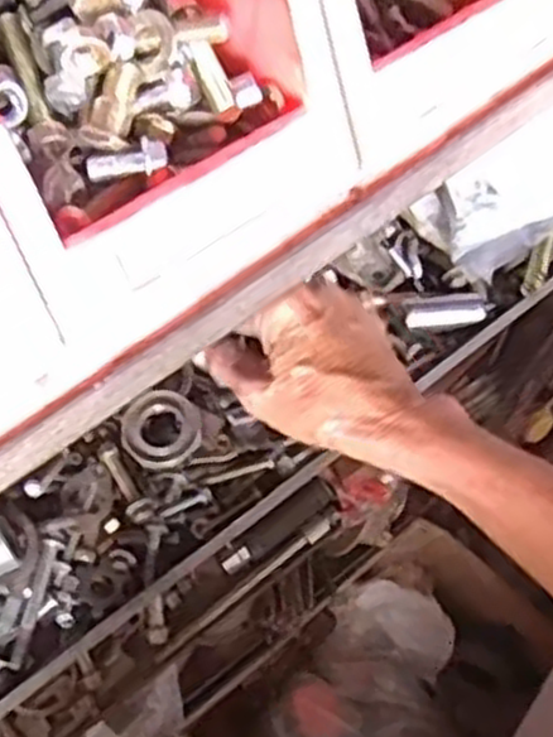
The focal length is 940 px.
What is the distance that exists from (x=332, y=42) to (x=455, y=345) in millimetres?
370

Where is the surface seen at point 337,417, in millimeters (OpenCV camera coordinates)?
(27, 23, 428)

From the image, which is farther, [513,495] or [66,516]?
[66,516]

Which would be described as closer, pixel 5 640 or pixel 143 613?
pixel 5 640

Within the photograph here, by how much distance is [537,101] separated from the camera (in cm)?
35.1

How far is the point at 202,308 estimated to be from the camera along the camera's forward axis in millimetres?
292

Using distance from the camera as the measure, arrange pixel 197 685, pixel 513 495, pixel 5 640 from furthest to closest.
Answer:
pixel 197 685, pixel 5 640, pixel 513 495

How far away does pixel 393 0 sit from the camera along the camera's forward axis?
0.328 metres

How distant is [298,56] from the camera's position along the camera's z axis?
0.271 metres

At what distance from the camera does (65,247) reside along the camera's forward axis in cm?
24.4

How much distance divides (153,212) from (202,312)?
44 millimetres

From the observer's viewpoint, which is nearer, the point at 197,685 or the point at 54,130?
the point at 54,130

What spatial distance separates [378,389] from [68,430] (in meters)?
0.187

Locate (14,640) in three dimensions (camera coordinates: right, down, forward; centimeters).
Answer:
(-14.0, 14.5, 48.3)

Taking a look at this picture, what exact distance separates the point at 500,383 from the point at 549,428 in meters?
0.146

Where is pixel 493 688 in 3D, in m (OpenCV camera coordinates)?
(0.274, 0.409, 1.202)

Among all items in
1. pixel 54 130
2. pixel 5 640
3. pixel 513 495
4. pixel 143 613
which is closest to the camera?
pixel 54 130

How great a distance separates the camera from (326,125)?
28.1 cm

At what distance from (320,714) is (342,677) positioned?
0.055 metres

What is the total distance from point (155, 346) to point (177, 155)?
2.26 inches

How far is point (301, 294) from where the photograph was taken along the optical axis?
451mm

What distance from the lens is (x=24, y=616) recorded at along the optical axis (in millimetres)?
492

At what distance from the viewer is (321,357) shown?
43.4 cm
